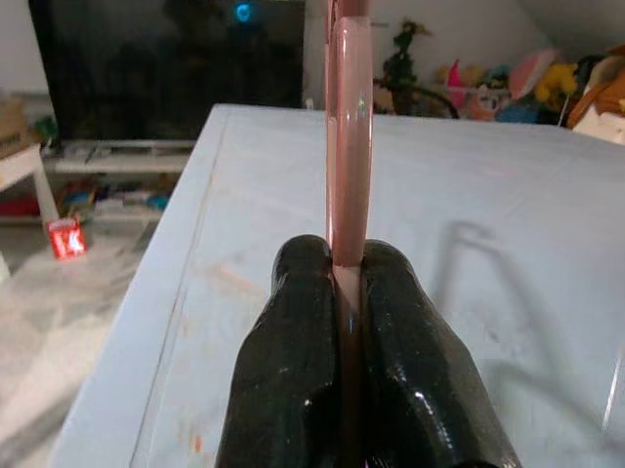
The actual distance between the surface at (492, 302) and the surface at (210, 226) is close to 215 mm.
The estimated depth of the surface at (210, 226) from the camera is 321 mm.
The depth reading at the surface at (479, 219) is 364 mm.
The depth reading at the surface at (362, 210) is 81 mm.
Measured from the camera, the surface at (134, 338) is 206 mm away.
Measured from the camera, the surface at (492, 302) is 252 mm away.
